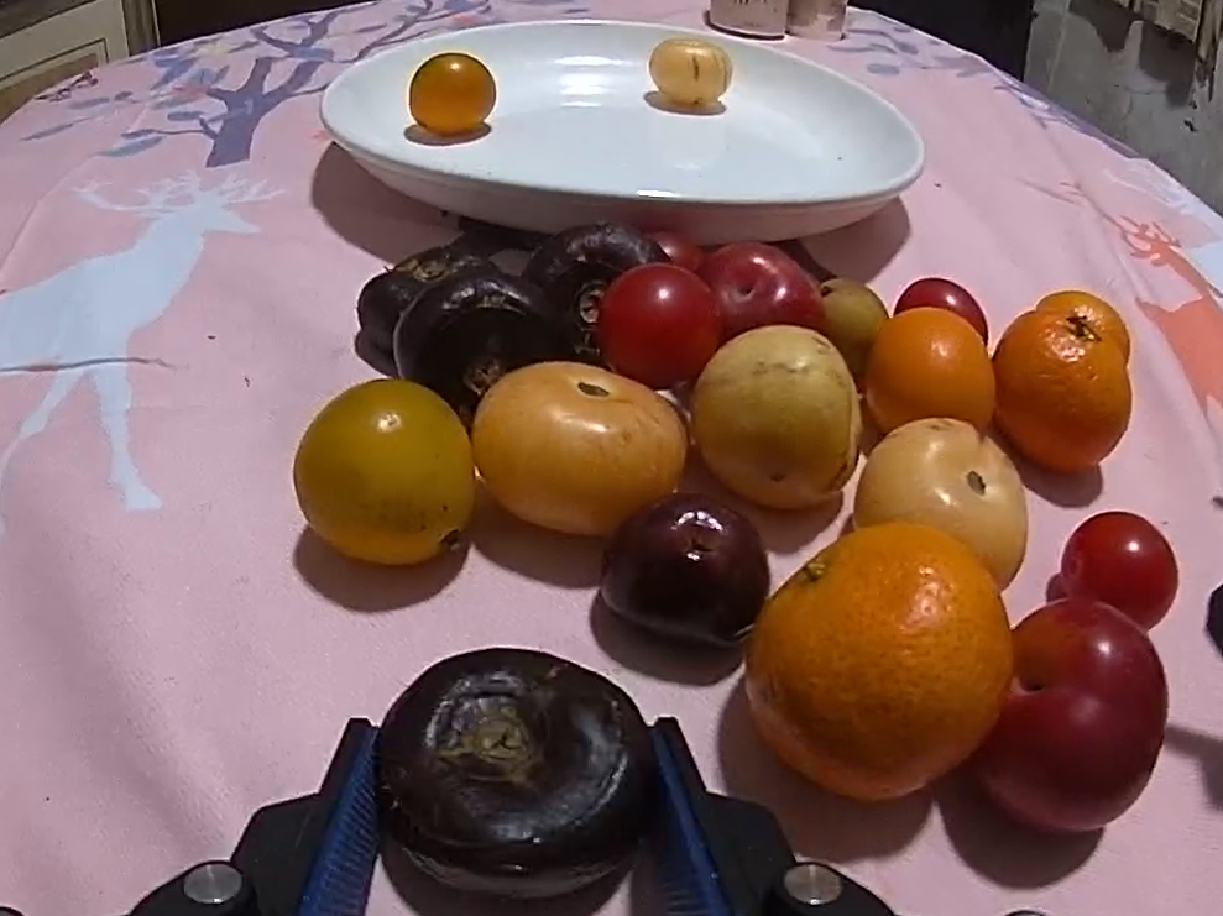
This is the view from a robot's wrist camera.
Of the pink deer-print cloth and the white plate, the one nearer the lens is the pink deer-print cloth.
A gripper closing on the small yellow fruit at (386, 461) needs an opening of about 3.6 cm.
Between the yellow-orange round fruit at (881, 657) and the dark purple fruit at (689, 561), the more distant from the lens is the dark purple fruit.
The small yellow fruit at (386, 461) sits 14.1 cm from the camera.
